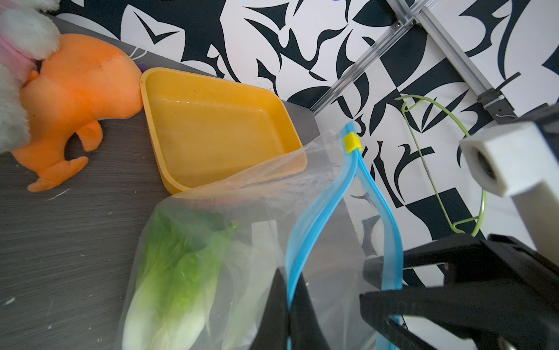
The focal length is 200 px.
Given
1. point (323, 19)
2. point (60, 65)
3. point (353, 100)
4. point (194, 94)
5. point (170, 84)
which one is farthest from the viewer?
point (353, 100)

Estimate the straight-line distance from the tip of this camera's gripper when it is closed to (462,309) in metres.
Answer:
0.09

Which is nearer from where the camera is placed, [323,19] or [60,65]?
[60,65]

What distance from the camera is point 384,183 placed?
0.65 m

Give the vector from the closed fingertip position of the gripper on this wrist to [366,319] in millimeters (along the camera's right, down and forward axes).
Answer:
(51, 39, 27)

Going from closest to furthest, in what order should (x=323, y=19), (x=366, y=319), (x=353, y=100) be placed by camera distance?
(x=366, y=319) < (x=323, y=19) < (x=353, y=100)

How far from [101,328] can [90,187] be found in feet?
0.57

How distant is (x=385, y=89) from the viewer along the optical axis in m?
0.65

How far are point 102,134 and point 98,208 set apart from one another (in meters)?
0.12

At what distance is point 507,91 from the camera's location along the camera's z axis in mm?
440

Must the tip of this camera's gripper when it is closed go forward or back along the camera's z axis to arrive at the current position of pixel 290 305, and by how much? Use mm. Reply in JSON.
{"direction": "back", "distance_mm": 24}

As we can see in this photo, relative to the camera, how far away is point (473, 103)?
0.49 meters

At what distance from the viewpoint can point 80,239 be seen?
0.26 m

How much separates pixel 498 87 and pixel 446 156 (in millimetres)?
171

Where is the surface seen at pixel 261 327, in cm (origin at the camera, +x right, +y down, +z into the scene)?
(-0.7, 4.7, 6.1)

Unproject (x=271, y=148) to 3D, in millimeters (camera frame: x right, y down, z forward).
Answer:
(-37, -52, 556)

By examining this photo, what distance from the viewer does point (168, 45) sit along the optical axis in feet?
1.51

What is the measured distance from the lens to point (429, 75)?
1.844 ft

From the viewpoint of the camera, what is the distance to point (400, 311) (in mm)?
111

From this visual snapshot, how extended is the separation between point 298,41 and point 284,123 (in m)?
0.23

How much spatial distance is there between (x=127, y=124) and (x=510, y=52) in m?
0.82

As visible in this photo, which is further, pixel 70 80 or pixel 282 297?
pixel 70 80

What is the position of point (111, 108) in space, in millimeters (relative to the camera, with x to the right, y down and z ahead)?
(-267, -85, 300)

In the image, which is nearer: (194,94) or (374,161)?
(194,94)

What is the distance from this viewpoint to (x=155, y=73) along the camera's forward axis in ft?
1.17

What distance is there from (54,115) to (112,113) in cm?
6.4

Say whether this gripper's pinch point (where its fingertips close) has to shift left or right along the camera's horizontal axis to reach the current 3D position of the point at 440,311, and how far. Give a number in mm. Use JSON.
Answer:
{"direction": "right", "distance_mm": 81}
